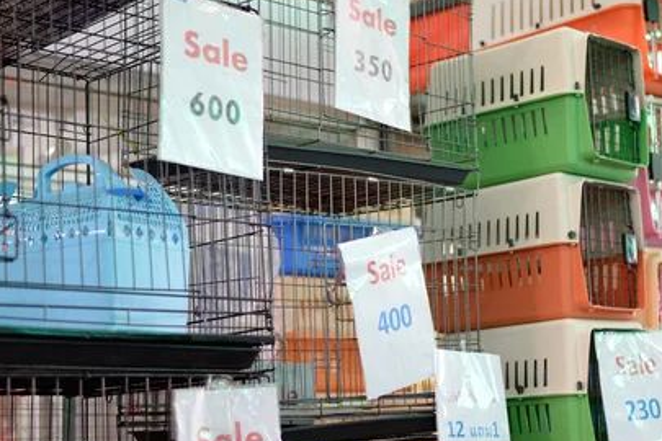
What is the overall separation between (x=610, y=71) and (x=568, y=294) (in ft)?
1.98

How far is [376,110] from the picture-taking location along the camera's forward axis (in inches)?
107

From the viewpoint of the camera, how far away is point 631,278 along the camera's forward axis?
10.8ft

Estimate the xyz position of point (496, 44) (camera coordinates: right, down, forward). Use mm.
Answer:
(466, -496, 3699)

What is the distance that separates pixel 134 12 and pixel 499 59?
109cm

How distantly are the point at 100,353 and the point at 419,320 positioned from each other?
0.81 meters

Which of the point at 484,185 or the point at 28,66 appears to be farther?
the point at 484,185

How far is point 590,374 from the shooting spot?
311 centimetres

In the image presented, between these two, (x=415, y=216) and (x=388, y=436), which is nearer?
(x=388, y=436)

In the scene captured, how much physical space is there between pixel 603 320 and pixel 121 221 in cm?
138

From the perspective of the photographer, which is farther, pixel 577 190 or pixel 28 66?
pixel 577 190

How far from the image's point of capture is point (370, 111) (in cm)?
270

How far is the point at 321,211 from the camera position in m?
3.05

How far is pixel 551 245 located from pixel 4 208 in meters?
1.44

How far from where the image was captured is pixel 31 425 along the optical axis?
2856mm

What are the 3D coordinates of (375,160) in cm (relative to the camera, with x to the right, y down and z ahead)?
(9, -13, 278)

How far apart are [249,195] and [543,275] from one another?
76 cm

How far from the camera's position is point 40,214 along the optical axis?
2.23m

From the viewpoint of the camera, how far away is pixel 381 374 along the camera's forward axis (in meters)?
2.62

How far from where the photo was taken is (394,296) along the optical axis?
2.66 meters

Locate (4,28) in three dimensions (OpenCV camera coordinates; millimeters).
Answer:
(-600, -353, 2439)
